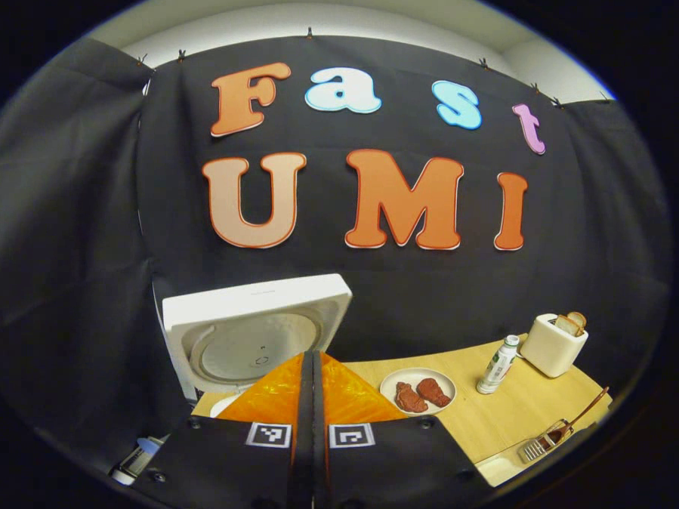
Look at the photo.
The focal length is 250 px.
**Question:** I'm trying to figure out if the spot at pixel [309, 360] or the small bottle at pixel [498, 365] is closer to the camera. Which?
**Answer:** The spot at pixel [309, 360] is closest.

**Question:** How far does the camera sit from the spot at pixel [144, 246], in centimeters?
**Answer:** That's 62.0 cm.

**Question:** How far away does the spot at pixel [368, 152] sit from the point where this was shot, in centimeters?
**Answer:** 58.5 cm from the camera.

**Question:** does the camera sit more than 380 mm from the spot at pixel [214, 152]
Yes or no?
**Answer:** Yes.

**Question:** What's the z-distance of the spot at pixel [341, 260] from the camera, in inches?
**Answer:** I'd estimate 25.7 in.

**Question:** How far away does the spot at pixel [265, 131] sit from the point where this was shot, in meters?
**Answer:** Close to 0.568 m.

